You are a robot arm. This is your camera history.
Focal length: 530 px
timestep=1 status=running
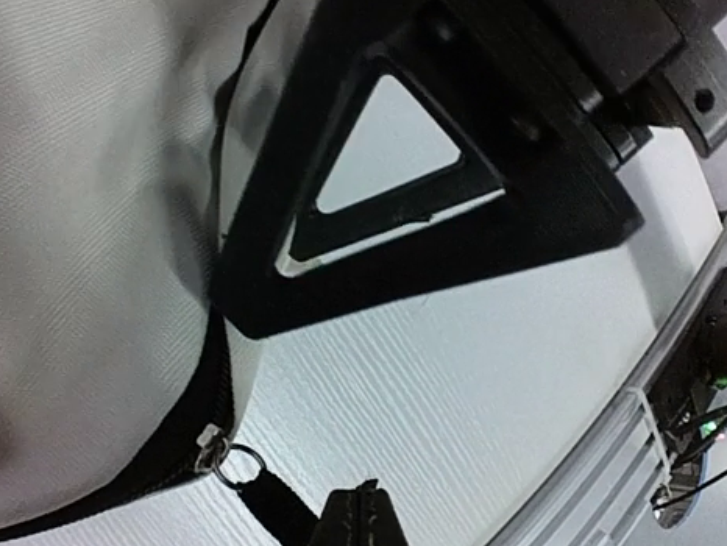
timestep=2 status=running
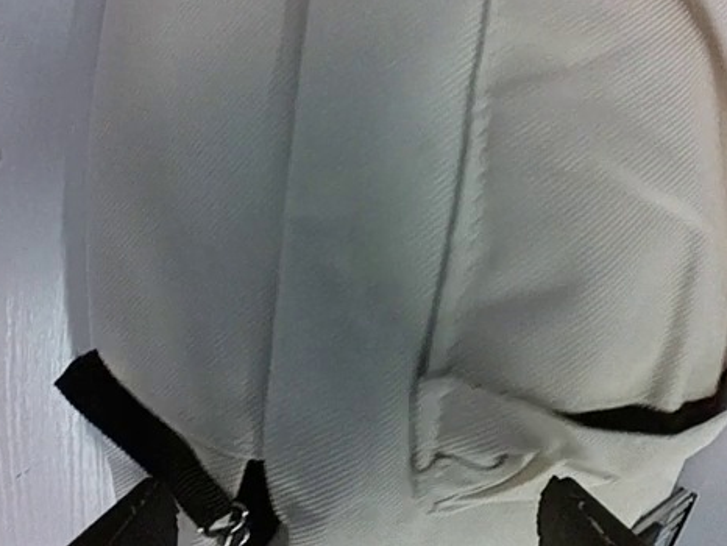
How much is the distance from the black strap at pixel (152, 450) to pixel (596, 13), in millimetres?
About 142 mm.
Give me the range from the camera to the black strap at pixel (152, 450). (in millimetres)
About 112 mm.
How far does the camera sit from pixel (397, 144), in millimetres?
About 101 mm.
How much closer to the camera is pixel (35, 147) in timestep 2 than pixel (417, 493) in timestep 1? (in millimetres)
125 mm.
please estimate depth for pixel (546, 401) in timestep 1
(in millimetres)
About 320 mm.
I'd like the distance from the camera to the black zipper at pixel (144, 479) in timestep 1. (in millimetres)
About 204 mm.
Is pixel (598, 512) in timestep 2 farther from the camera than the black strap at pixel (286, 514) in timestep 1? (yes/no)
No.
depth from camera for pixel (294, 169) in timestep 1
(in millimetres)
About 98 mm.
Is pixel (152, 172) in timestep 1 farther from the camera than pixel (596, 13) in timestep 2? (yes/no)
Yes.
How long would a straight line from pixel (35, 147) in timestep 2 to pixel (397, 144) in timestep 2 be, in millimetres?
About 121 mm.
